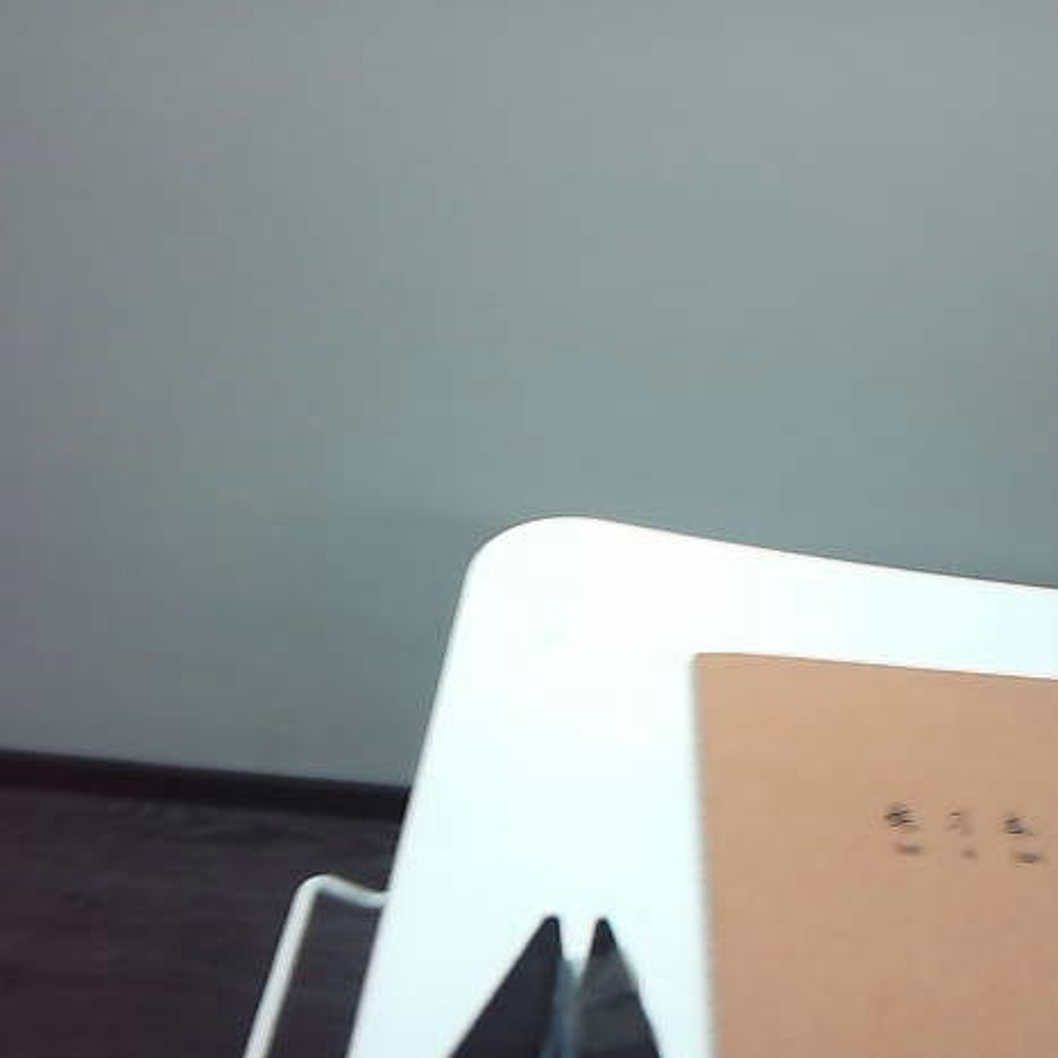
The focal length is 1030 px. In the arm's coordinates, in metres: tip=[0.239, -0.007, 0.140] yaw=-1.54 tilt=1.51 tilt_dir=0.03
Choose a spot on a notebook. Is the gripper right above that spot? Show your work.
Notebook: pixel (961, 893)
Spot straight below the gripper: below the image
Gap right in the image ≈ 0.120 m
Gap up in the image ≈ 0.168 m
Image right, in the arm's axes = (cos(yaw), sin(yaw)) = (cos(-1.54), sin(-1.54)) = (0.031, -1.000)
Image up, in the arm's axes = (-sin(yaw), cos(yaw)) = (1.000, 0.031)
Move = gap right × image right + gap up × image up = 0.120 × (0.031, -1.000) + 0.168 × (1.000, 0.031) = (0.172, -0.115) m
New position = tip + move = (0.239, -0.007) + (0.172, -0.115) = (0.411, -0.122) m
Length of the move = √(0.172² + (-0.115)²) = 0.207 m
Lined up (within 0.02 m)? 0.207 ≥ 0.02, so no
